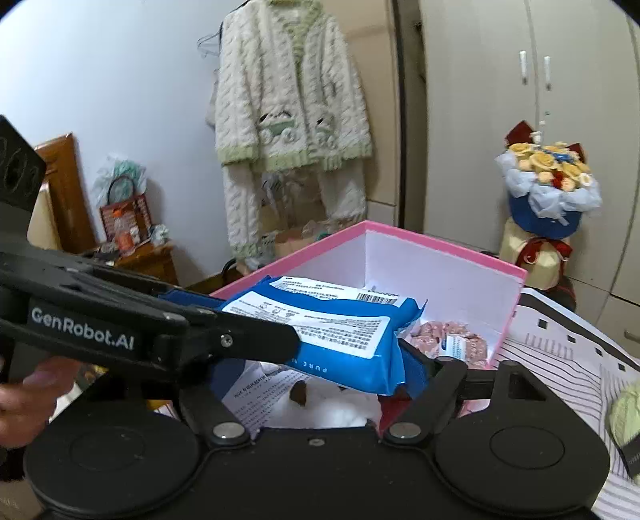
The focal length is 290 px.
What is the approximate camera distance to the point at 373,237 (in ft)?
1.201

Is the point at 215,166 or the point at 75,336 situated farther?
the point at 215,166

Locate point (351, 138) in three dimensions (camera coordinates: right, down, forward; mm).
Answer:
(125, -501, 981)

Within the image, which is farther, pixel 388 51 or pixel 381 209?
pixel 381 209

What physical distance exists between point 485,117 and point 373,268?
691 millimetres

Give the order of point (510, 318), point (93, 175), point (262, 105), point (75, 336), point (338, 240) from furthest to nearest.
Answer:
point (93, 175), point (262, 105), point (338, 240), point (510, 318), point (75, 336)

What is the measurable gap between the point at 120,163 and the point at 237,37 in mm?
730

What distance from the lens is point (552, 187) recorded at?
1.469ft

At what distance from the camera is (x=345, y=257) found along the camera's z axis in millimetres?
359

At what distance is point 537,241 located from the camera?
1.849ft

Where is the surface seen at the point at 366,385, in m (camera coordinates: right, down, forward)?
(0.021, 0.045, 0.119)

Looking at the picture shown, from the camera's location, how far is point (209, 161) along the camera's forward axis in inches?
53.87

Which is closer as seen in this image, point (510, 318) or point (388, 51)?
point (510, 318)

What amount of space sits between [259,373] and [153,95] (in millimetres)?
1416

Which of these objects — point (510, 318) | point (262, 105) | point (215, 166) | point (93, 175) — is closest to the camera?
point (510, 318)

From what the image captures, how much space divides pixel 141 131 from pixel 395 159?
1126 millimetres

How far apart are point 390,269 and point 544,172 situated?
44.5 cm

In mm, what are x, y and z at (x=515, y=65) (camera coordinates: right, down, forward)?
(562, -601, 533)

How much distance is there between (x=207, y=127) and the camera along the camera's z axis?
4.199ft

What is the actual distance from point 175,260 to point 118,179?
21.77 inches

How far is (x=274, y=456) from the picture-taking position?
0.050 m

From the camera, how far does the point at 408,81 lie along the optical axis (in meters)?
0.937

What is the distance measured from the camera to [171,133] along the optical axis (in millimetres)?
1179
